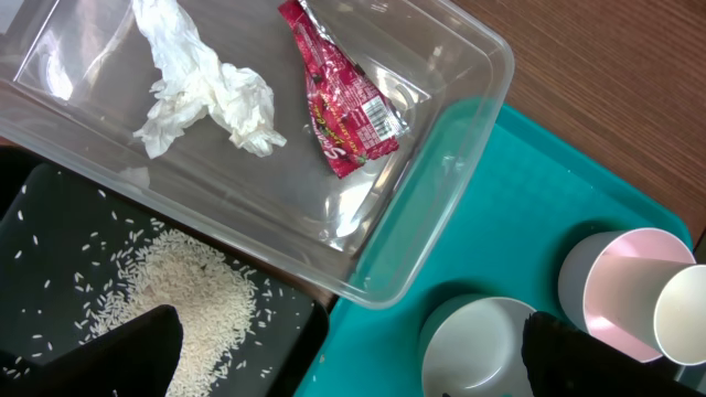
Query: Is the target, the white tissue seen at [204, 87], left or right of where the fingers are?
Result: left
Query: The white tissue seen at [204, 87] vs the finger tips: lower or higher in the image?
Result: higher
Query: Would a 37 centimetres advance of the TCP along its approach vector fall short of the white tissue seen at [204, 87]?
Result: no
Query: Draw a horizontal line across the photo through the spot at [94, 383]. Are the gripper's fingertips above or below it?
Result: above
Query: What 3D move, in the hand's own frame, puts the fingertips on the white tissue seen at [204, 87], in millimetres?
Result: left by 100, up by 34, forward by 177
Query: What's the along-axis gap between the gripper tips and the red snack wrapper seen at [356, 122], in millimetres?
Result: 211
